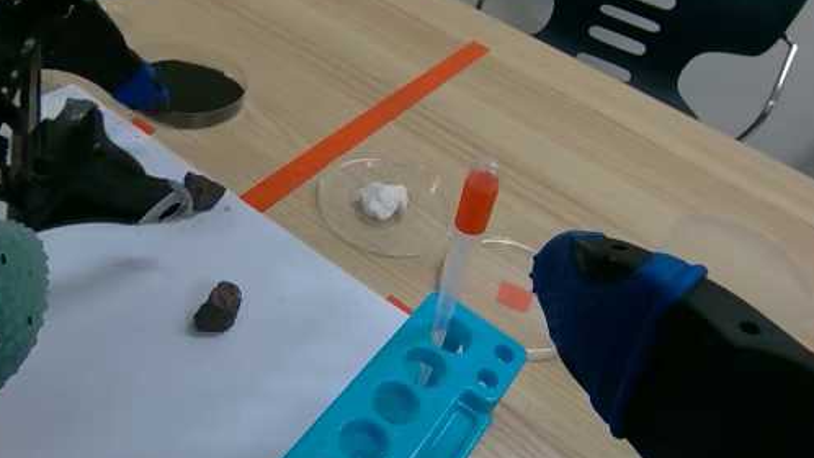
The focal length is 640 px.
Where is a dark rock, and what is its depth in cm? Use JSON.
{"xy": [219, 309], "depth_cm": 32.7}
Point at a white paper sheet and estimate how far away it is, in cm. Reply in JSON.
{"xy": [136, 427], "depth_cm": 29.5}
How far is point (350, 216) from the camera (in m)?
0.42
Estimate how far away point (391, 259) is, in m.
0.40
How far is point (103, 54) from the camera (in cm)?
37.2
